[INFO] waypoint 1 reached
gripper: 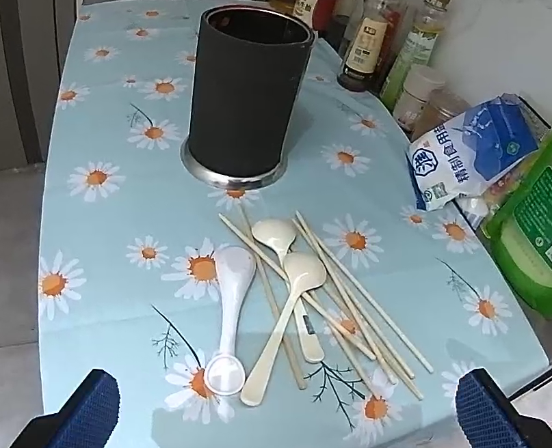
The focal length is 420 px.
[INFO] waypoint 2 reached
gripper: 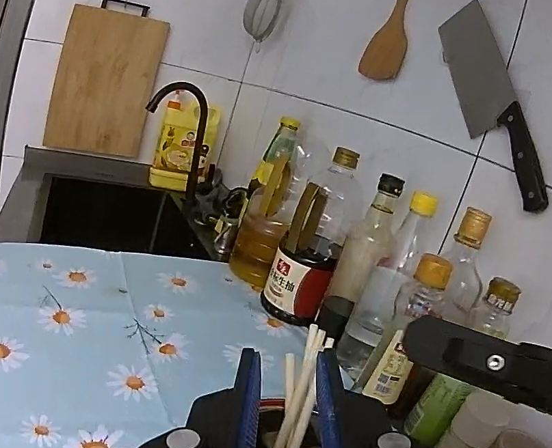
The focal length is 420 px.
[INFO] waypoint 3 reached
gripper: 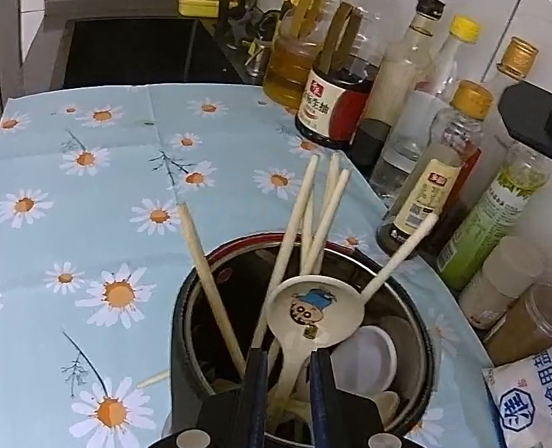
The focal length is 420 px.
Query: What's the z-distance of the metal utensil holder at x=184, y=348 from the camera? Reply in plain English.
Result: The photo places the metal utensil holder at x=184, y=348 at a depth of 14.1 centimeters.
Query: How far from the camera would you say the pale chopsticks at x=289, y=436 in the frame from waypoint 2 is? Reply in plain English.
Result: The pale chopsticks at x=289, y=436 in the frame from waypoint 2 has a depth from the camera of 18.3 centimeters.
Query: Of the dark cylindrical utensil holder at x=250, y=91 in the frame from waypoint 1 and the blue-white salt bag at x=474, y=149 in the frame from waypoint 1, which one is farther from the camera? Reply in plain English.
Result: Of the blue-white salt bag at x=474, y=149 in the frame from waypoint 1 and the dark cylindrical utensil holder at x=250, y=91 in the frame from waypoint 1, the one farther from the camera is the blue-white salt bag.
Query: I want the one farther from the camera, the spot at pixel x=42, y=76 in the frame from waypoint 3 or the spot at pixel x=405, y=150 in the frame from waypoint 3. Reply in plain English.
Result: Of the spot at pixel x=42, y=76 in the frame from waypoint 3 and the spot at pixel x=405, y=150 in the frame from waypoint 3, the one sitting further away is the spot at pixel x=42, y=76 in the frame from waypoint 3.
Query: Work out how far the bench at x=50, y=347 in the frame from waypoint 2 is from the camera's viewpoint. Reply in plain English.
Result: Relative to the camera, the bench at x=50, y=347 in the frame from waypoint 2 sits at a depth of 39.0 centimeters.
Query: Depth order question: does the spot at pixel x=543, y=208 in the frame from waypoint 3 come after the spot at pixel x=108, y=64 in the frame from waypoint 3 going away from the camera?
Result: nope
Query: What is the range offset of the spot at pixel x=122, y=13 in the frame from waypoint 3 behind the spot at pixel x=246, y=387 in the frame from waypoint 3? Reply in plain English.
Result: The camera's distance to the spot at pixel x=122, y=13 in the frame from waypoint 3 is greater than its distance to the spot at pixel x=246, y=387 in the frame from waypoint 3 by 78.9 centimeters.
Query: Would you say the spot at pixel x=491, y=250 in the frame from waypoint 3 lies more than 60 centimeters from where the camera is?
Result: nope
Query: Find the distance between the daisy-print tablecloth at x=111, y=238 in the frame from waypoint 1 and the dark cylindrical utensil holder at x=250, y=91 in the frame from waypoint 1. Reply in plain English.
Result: The actual distance between the daisy-print tablecloth at x=111, y=238 in the frame from waypoint 1 and the dark cylindrical utensil holder at x=250, y=91 in the frame from waypoint 1 is close to 18.3 centimeters.
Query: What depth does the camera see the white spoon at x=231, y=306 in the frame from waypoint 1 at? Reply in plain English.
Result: Relative to the camera, the white spoon at x=231, y=306 in the frame from waypoint 1 sits at a depth of 33.1 centimeters.
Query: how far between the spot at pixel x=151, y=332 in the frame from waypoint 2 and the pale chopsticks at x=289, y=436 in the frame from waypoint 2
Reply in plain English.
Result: The Euclidean distance from the spot at pixel x=151, y=332 in the frame from waypoint 2 to the pale chopsticks at x=289, y=436 in the frame from waypoint 2 measures 34.0 centimeters.
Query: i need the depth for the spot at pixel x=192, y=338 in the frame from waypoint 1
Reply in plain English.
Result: Seen from the camera, the spot at pixel x=192, y=338 in the frame from waypoint 1 lies at a depth of 32.2 centimeters.
